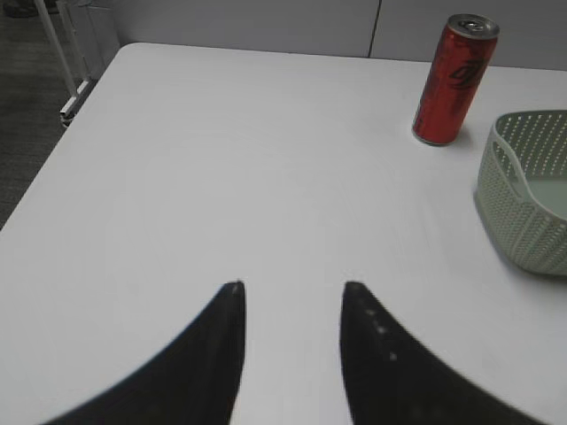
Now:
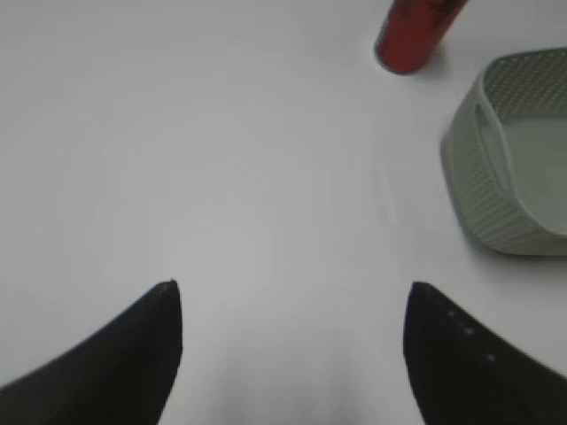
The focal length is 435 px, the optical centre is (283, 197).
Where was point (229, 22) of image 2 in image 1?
[294, 114]
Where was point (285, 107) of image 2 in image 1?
[338, 164]
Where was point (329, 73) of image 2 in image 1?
[373, 143]
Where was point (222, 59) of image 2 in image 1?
[289, 136]
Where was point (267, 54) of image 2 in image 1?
[323, 132]
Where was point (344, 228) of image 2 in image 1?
[389, 249]
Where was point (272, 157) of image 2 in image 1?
[326, 197]
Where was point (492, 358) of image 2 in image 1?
on the gripper
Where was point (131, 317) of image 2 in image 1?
on the gripper
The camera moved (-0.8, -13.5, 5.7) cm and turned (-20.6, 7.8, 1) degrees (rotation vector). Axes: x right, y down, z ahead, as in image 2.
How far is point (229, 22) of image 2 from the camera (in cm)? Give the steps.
Same point in image 1: (294, 114)
Lens distortion: small
Without the rotation = (294, 114) rotated by (20.6, -7.8, -1) degrees = (228, -70)
Disparity in y = -70 − 22 = -92 px
Pixels from centre = -70 − 197 = -267 px
Depth = (focal length × move down − pixels from centre × move ahead) ÷ disparity = (435 × (-13.5) − (-267) × 5.7) ÷ (-92) = (-5872.5 − (-1521.9)) ÷ (-92) = -4350.6 ÷ (-92) = 47.3 cm
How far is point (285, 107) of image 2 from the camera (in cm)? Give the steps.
Same point in image 1: (338, 164)
Lens distortion: small
Without the rotation = (338, 164) rotated by (20.6, -7.8, -1) degrees = (278, -5)
Disparity in y = -5 − 107 = -112 px
Pixels from centre = -5 − 197 = -202 px
Depth = (focal length × move down − pixels from centre × move ahead) ÷ disparity = (435 × (-13.5) − (-202) × 5.7) ÷ (-112) = (-5872.5 − (-1151.4)) ÷ (-112) = -4721.1 ÷ (-112) = 42.2 cm
